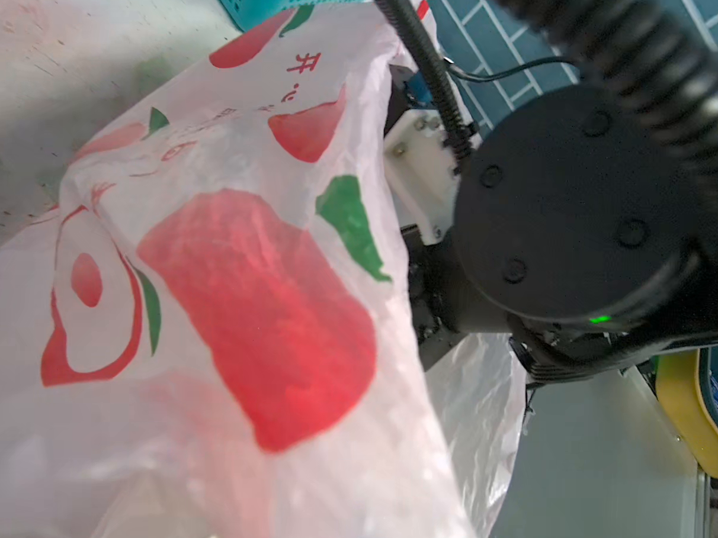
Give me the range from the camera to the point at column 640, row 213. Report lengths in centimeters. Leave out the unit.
8.1
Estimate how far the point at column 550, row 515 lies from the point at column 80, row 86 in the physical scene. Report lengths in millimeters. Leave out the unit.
607
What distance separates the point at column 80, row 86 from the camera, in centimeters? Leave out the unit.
29.6
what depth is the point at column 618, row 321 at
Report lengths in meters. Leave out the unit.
0.086
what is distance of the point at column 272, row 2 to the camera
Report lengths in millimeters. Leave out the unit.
365
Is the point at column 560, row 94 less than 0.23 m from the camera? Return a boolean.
true
